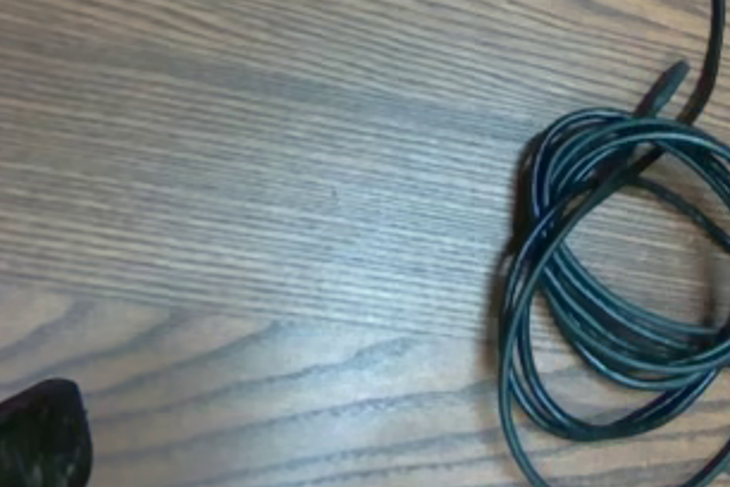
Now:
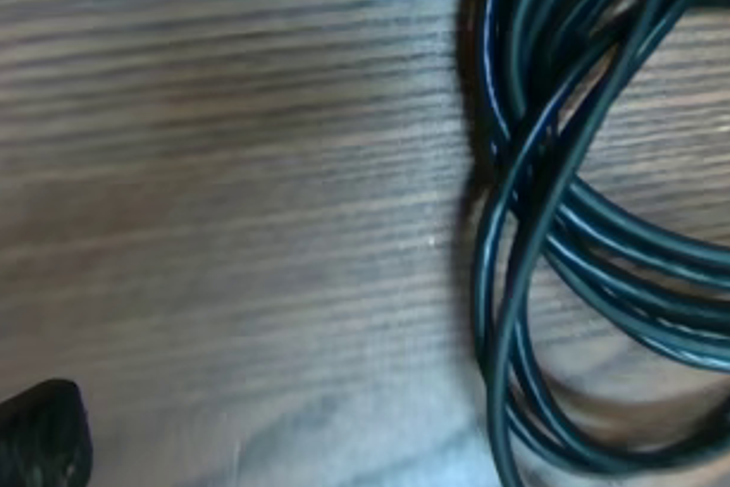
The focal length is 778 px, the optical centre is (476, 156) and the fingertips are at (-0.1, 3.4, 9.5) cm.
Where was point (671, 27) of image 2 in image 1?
[623, 187]
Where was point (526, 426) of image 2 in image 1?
[521, 392]
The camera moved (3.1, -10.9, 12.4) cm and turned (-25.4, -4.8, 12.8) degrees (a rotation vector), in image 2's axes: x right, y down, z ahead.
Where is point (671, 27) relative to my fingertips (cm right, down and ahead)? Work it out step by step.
In image 1: (623, 187)
Lens distortion: small
With the camera's turn undone = (623, 187) rotated by (25.4, 4.8, -12.8) degrees = (672, -224)
Shift in y = -224 - 27 = -251 px
Pixels from centre = -224 - 156 = -380 px
Depth = (focal length * move down - pixels from centre * move ahead) / shift = (778 * (-10.9) - (-380) * 12.4) / (-251) = (-8480.2 - (-4712)) / (-251) = -3768.2 / (-251) = 15.0 cm
Right of the camera = (x - centre x) * depth / focal length = (671 - 476) * 15.0 / 778 = 3.8 cm
Down from the camera = (y - centre y) * depth / focal length = (27 - 156) * 15.0 / 778 = -2.5 cm
From the fingertips = (right, down, depth) - fingertips = (3.8, -2.5, 15.0) - (-0.1, 3.4, 9.5) = (3.9, -5.9, 5.5) cm
If I closed now, would that point be between the fingertips? no
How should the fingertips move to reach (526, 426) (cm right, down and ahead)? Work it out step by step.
In image 1: (521, 392)
Lens distortion: small
With the camera's turn undone = (521, 392) rotated by (25.4, 4.8, -12.8) degrees = (597, 20)
Shift in y = 20 - 426 = -406 px
Pixels from centre = 20 - 156 = -136 px
Depth = (focal length * move down - pixels from centre * move ahead) / shift = (778 * (-10.9) - (-136) * 12.4) / (-406) = (-8480.2 - (-1686.4)) / (-406) = -6793.8 / (-406) = 16.7 cm
Right of the camera = (x - centre x) * depth / focal length = (526 - 476) * 16.7 / 778 = 1.1 cm
Down from the camera = (y - centre y) * depth / focal length = (426 - 156) * 16.7 / 778 = 5.8 cm
From the fingertips = (right, down, depth) - fingertips = (1.1, 5.8, 16.7) - (-0.1, 3.4, 9.5) = (1.2, 2.4, 7.2) cm
If I closed now, would that point be between the fingertips? no
